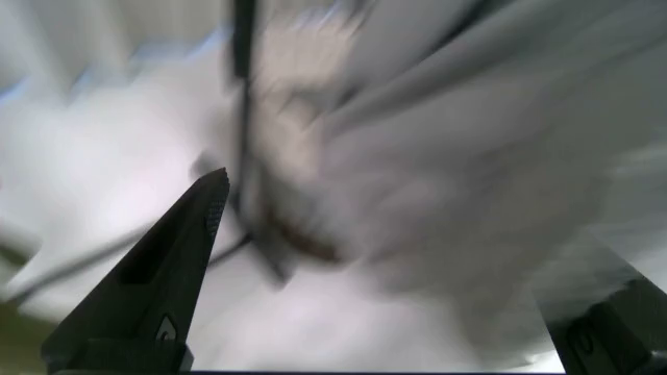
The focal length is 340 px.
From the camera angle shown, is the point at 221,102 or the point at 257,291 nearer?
the point at 257,291

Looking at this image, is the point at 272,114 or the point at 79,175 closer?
the point at 272,114

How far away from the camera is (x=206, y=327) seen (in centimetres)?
70.0

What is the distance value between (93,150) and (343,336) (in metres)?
0.756

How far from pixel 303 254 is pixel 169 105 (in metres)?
0.577

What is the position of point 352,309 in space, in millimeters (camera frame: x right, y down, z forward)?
(55, 284, 793)

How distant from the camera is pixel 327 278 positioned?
0.819 m

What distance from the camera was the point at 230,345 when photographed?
2.273ft

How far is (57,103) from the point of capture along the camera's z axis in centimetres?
87.4

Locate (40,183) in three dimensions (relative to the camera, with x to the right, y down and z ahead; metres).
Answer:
(-0.658, -0.013, 0.760)

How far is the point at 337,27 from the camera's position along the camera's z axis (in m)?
0.641

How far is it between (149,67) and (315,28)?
0.644 m

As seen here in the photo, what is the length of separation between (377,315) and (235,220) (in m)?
0.414

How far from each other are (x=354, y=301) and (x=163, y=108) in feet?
2.422

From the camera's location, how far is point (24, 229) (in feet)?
2.315

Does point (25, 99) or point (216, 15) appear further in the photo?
point (216, 15)

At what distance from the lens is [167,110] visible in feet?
3.100

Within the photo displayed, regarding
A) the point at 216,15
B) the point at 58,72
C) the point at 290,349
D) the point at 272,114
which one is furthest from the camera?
the point at 216,15

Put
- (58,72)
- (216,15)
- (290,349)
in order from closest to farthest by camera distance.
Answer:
(290,349) < (58,72) < (216,15)

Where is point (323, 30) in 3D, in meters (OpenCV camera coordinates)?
(-0.011, -0.299, 0.632)

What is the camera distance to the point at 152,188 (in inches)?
32.32

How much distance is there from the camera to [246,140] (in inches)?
22.89

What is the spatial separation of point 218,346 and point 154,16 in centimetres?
92.3
